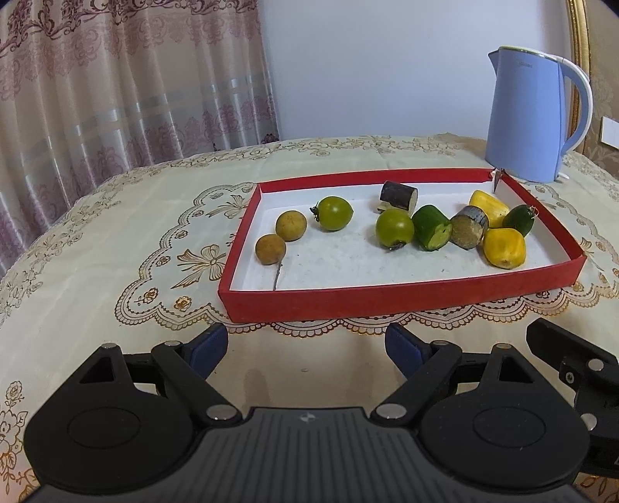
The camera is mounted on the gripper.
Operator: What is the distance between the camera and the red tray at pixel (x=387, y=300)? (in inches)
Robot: The red tray at pixel (x=387, y=300) lies at roughly 7.4 in from the camera.
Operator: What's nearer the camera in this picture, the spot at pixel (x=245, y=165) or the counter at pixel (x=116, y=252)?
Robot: Of the counter at pixel (x=116, y=252) and the spot at pixel (x=245, y=165), the one nearer the lens is the counter at pixel (x=116, y=252).
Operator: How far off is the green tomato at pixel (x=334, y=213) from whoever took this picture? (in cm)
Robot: The camera sees the green tomato at pixel (x=334, y=213) at a depth of 27.5 cm.
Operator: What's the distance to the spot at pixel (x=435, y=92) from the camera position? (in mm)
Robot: Measured from the camera, the spot at pixel (x=435, y=92) is 954 mm away.
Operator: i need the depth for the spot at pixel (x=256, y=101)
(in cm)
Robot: Along the camera's viewing axis, the spot at pixel (x=256, y=101) is 119.3 cm out.
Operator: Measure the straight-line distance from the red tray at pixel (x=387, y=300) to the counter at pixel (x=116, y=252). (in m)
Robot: The counter at pixel (x=116, y=252) lies at a distance from the red tray at pixel (x=387, y=300) of about 0.330 m.
